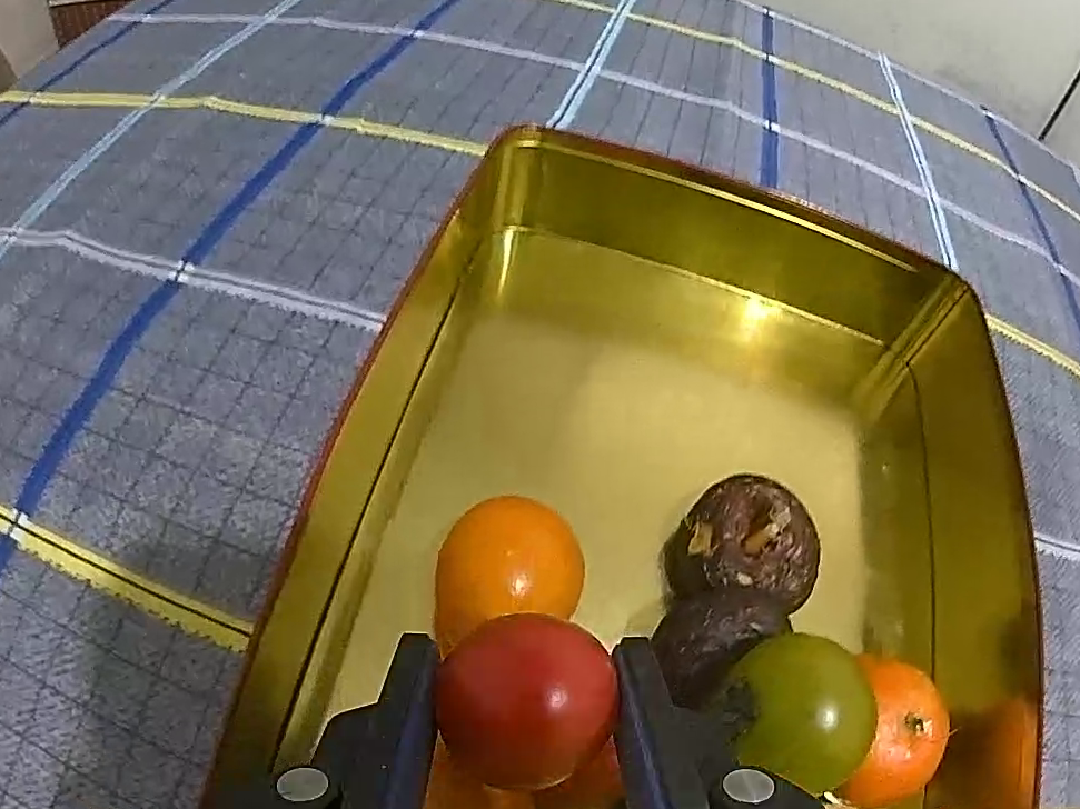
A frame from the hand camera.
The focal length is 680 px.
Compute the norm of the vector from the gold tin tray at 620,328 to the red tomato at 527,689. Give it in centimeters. about 15.2 centimeters
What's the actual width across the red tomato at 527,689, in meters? about 0.030 meters
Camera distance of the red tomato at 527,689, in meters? about 0.102 meters
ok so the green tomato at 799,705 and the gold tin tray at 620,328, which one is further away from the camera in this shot the gold tin tray
